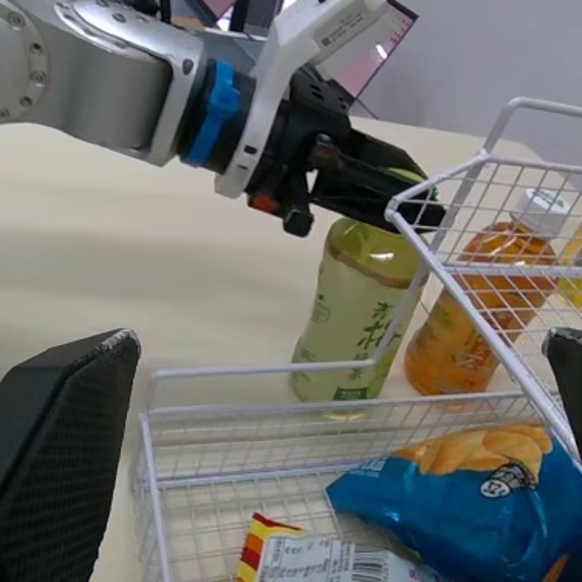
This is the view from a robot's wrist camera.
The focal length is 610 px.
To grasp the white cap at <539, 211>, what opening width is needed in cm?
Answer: The white cap at <539, 211>: about 2.8 cm.
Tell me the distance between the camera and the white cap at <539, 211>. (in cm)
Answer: The white cap at <539, 211> sits about 34.3 cm away.
